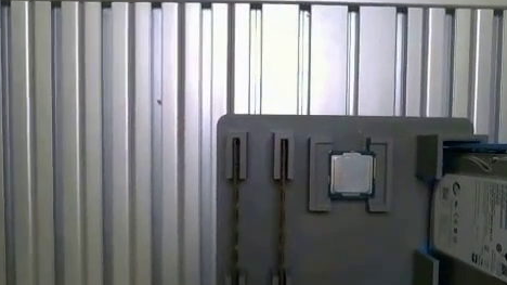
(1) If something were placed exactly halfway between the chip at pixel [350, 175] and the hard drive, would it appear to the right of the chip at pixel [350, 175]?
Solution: Yes.
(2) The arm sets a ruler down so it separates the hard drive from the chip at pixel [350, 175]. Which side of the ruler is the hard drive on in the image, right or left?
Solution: Right.
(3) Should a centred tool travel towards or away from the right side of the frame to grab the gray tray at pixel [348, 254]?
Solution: Towards.
